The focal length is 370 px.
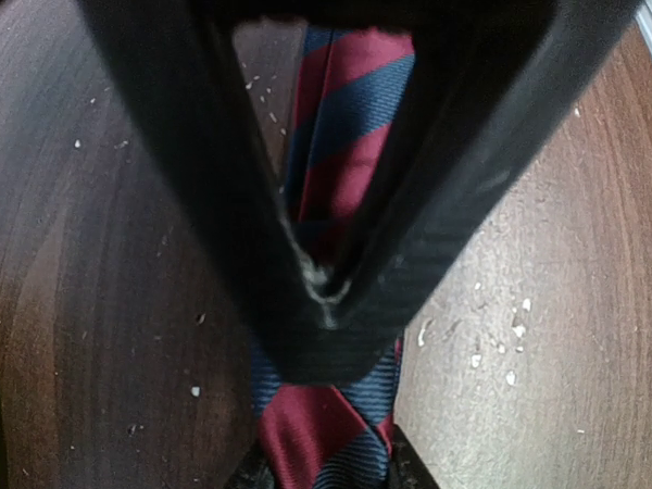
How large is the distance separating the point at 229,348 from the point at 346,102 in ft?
0.27

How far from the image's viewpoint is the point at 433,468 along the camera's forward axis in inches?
3.58

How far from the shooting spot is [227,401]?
0.10m

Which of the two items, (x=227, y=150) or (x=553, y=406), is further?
(x=553, y=406)

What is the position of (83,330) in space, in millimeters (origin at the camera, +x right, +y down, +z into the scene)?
(-84, 29, 105)

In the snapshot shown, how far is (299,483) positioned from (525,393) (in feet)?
0.24

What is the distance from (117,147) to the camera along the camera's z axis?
0.400 ft

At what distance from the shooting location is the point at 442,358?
0.10 meters

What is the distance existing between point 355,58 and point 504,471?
0.14 m

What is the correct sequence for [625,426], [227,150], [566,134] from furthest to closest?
[566,134], [625,426], [227,150]

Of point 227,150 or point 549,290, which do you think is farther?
point 549,290

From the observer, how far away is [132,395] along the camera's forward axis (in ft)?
0.33

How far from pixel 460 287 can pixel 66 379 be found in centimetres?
13.6

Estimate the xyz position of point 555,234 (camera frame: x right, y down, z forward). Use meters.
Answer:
(0.078, -0.004, 0.107)

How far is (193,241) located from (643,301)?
162 mm

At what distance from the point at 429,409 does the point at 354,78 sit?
104 millimetres

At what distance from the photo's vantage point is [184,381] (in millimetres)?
100

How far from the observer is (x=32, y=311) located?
0.11m

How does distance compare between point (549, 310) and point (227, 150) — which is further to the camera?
point (549, 310)

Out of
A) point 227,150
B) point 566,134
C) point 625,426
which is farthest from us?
point 566,134

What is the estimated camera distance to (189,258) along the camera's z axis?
4.32 inches

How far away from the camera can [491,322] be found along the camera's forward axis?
0.10 metres

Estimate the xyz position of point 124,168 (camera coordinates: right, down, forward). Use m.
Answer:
(-0.074, -0.028, 0.119)
